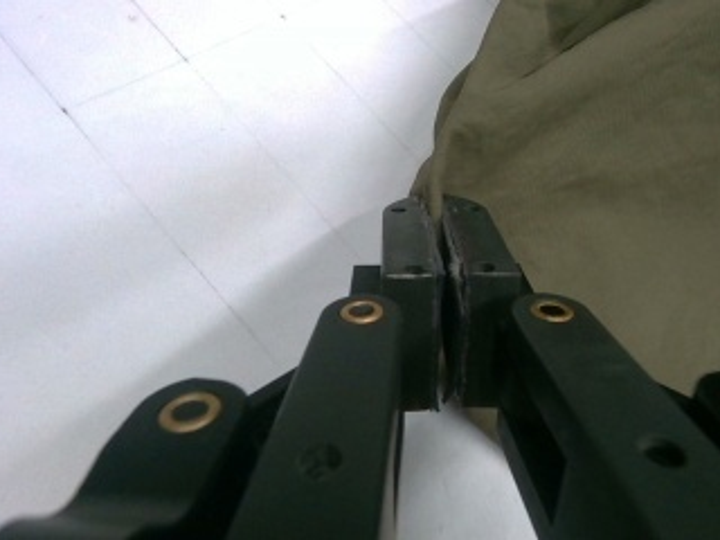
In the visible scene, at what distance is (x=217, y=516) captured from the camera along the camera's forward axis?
55 millimetres

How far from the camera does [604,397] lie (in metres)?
0.06

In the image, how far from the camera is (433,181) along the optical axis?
0.11 metres

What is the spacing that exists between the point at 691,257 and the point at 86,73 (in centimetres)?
16.5

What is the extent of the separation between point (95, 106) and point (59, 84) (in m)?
0.01

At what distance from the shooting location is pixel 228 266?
0.11m

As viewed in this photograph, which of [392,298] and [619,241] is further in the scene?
[619,241]

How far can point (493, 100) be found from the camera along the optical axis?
11.8cm

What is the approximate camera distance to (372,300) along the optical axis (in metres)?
0.08

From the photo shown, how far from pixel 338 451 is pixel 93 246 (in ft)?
0.27

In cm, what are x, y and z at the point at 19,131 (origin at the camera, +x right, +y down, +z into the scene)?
(-7.6, -3.1, 11.6)

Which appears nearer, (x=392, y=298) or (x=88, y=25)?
(x=392, y=298)

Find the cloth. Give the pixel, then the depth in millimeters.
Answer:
[696,169], 133 millimeters

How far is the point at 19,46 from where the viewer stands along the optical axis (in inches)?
4.89

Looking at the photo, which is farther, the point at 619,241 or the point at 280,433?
the point at 619,241

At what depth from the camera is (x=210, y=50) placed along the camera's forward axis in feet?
0.43

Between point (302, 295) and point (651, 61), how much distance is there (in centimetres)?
11.2

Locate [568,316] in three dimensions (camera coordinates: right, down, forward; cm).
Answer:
(3.2, 0.7, 7.2)
